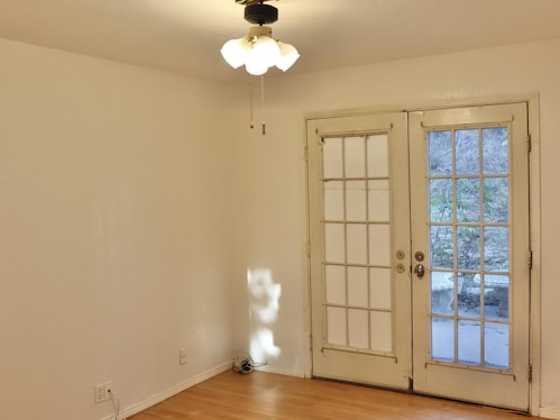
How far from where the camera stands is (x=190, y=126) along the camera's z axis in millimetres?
4325

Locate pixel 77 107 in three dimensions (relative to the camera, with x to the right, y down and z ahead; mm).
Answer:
(-1305, -666, 3460)

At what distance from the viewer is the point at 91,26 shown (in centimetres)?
288

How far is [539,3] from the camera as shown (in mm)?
2584

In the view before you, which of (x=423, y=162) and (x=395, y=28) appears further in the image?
(x=423, y=162)

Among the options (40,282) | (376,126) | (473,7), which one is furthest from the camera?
(376,126)

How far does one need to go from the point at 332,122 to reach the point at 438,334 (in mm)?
1797

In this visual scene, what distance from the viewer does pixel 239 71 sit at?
13.5 ft

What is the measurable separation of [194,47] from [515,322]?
281 cm

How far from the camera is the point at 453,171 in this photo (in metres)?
3.68

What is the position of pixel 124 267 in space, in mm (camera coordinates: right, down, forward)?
(-1100, 408, 3781)

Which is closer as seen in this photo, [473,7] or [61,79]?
[473,7]

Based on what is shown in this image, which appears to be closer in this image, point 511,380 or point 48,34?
point 48,34

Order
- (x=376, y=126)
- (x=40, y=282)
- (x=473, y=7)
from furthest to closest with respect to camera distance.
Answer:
(x=376, y=126) → (x=40, y=282) → (x=473, y=7)

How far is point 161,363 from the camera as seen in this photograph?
13.4 feet

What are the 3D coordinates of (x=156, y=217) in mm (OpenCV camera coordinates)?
(-935, 55, 4047)

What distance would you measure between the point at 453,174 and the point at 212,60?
6.22ft

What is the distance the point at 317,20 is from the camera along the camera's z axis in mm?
2837

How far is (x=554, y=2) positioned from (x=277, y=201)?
2564 millimetres

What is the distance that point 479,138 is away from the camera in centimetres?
358

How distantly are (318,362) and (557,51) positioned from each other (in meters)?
2.92

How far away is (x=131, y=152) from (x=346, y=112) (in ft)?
5.38

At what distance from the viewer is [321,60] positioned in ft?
12.5
